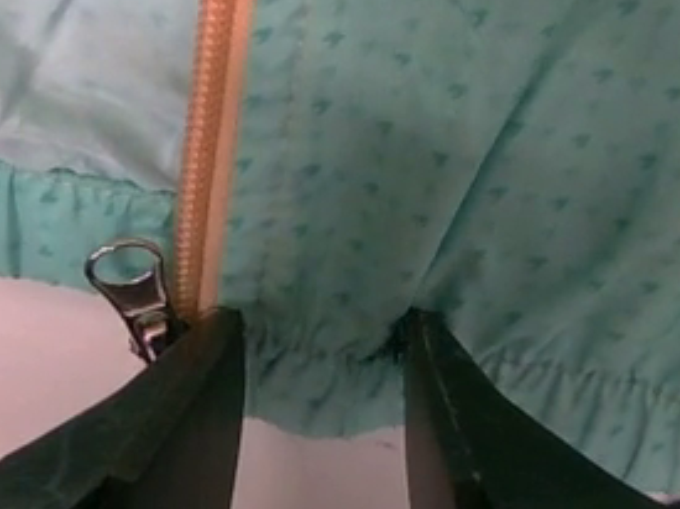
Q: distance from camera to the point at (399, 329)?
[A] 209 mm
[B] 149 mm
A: B
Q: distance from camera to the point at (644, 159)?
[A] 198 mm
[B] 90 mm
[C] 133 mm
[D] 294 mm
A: C
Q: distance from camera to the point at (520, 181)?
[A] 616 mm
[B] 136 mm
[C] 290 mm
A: B
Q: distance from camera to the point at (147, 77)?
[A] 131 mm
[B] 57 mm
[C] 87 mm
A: A
